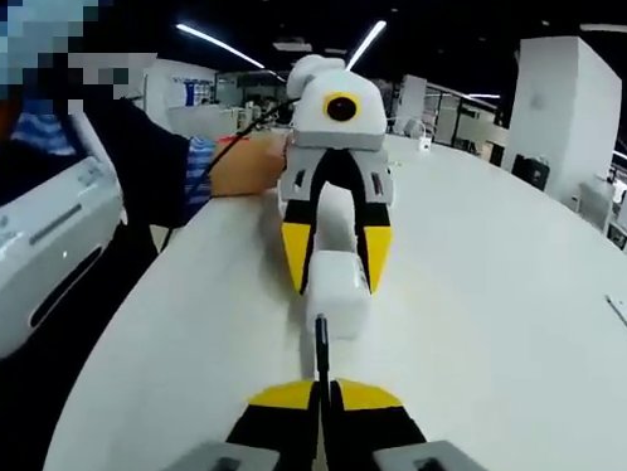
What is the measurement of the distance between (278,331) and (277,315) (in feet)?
0.048

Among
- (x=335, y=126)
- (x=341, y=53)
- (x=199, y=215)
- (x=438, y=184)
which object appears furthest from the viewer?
(x=341, y=53)

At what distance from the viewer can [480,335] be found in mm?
159

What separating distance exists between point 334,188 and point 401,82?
23.158 ft

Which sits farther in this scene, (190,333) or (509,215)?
(509,215)

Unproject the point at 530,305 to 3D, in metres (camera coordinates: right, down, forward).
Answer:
(0.215, 0.062, 0.191)

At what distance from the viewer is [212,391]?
11.5 cm

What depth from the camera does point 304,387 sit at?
98 millimetres

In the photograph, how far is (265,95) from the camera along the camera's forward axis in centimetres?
619.4

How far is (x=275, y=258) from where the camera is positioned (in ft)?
0.757

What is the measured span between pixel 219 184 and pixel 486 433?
38.6cm

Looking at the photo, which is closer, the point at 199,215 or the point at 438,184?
the point at 199,215

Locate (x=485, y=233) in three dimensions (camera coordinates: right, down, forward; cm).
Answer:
(25.2, -0.9, 33.4)

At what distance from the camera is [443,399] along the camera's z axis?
115 mm

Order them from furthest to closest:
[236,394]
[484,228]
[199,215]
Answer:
[484,228]
[199,215]
[236,394]

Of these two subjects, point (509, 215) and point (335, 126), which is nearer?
point (335, 126)

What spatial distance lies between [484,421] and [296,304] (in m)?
0.147

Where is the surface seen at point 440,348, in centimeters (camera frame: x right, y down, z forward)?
(8.4, 7.3, 15.0)

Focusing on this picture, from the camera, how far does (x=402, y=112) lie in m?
6.117

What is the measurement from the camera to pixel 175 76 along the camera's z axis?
4808 mm

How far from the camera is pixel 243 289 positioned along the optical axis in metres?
0.192

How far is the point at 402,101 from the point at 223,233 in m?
7.136

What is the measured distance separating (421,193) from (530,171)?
8.341ft
